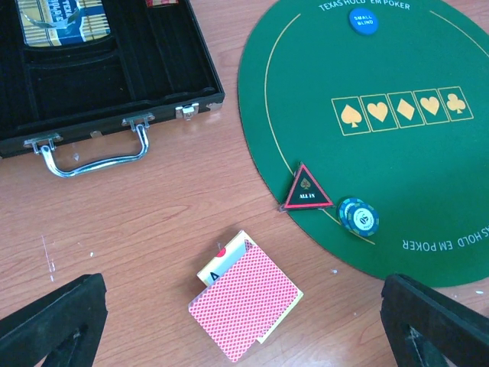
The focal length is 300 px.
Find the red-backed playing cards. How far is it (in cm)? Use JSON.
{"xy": [246, 306], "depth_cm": 28.2}
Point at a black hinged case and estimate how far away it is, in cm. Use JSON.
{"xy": [98, 83], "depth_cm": 33.6}
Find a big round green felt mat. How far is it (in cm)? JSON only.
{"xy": [412, 161], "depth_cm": 40.1}
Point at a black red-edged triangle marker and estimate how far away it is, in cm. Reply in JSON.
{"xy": [306, 190], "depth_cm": 34.8}
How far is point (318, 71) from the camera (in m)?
0.42
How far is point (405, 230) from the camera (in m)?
0.37
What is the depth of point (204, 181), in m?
0.34
